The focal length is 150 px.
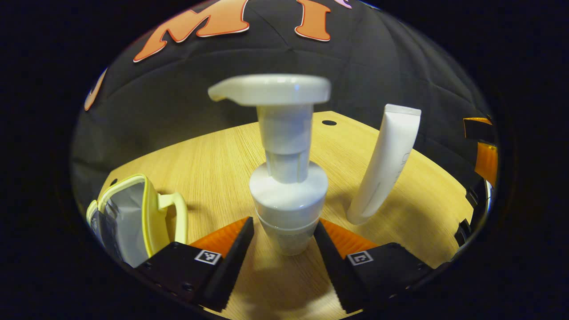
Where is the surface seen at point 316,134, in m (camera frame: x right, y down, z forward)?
(0.104, -0.102, 0.438)

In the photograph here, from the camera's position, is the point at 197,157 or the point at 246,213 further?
the point at 197,157

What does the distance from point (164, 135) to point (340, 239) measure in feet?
1.935

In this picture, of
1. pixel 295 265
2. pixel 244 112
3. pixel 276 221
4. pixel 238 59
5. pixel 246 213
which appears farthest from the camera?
pixel 244 112

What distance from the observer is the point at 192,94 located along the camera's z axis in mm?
333

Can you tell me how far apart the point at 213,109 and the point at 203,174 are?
27.1 cm

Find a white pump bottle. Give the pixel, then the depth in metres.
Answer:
(287, 178), 0.076 metres

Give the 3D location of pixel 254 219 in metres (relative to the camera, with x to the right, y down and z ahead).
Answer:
(-0.047, 0.100, 0.203)

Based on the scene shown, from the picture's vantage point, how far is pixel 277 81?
40 mm

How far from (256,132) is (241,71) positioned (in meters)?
0.247

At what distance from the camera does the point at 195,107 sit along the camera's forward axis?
1.227 feet

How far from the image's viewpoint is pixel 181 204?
13.6cm

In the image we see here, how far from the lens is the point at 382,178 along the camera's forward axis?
119 millimetres

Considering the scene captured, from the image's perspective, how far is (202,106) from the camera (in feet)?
1.255

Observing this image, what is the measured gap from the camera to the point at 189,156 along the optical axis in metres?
0.365

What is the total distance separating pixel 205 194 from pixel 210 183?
33mm

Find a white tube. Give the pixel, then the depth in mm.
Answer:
(384, 164), 110 mm

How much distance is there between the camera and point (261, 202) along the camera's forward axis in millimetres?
74

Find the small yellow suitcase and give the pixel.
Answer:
(129, 213)

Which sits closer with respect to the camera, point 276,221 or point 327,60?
point 276,221
